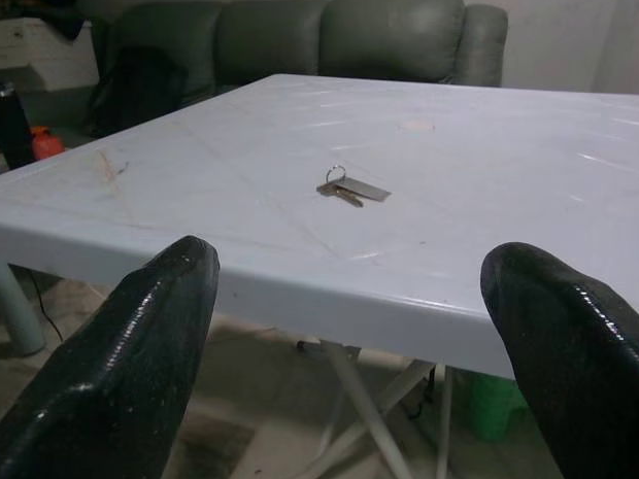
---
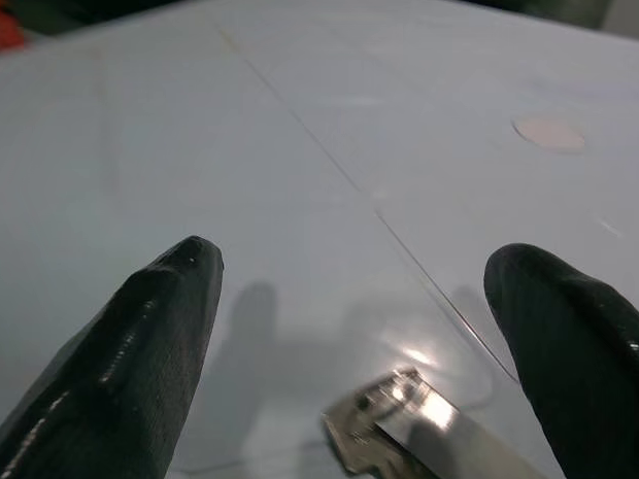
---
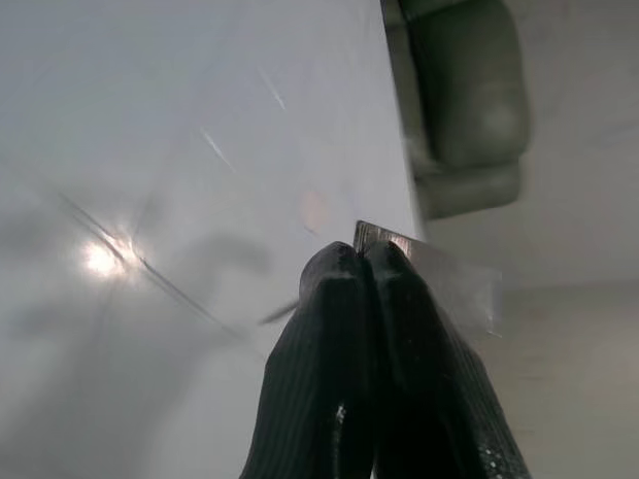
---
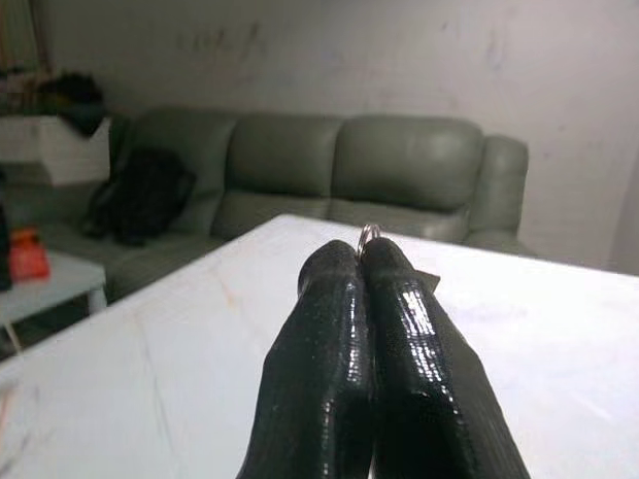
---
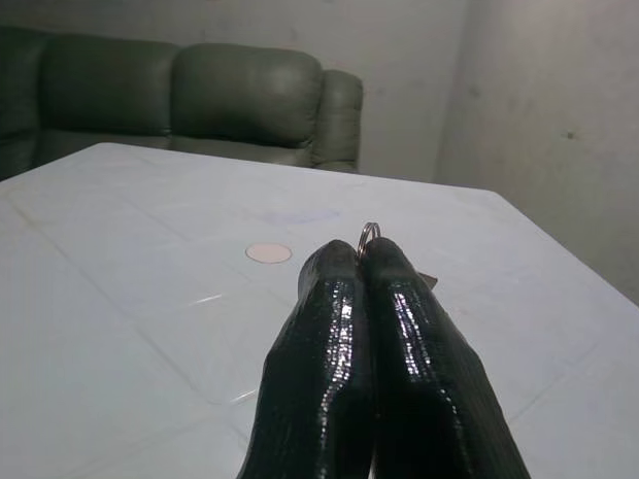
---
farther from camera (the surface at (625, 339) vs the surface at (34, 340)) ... the surface at (625, 339)
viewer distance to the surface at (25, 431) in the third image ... 17.1 cm
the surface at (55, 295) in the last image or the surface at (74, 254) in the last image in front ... the surface at (55, 295) in the last image
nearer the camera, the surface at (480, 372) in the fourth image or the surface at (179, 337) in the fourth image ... the surface at (480, 372) in the fourth image
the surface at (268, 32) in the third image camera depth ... 37.6 cm
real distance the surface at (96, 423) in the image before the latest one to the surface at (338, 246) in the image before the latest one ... 31.3 cm
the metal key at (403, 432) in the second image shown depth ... 12.4 cm
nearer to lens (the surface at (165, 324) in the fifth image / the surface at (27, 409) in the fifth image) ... the surface at (27, 409) in the fifth image
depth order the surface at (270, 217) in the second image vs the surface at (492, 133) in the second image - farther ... the surface at (492, 133) in the second image
